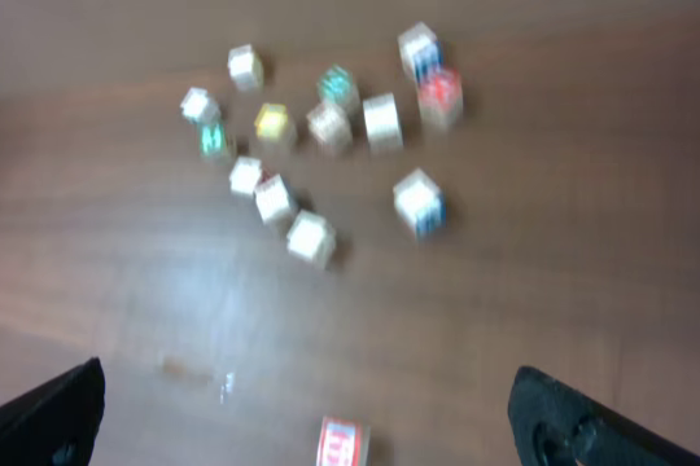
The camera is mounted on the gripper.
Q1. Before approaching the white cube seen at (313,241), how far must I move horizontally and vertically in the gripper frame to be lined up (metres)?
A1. right 0.004 m and down 0.094 m

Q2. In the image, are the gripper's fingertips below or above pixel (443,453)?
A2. above

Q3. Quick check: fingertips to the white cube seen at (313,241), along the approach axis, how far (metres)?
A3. 0.270 m

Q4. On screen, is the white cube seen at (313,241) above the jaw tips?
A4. yes

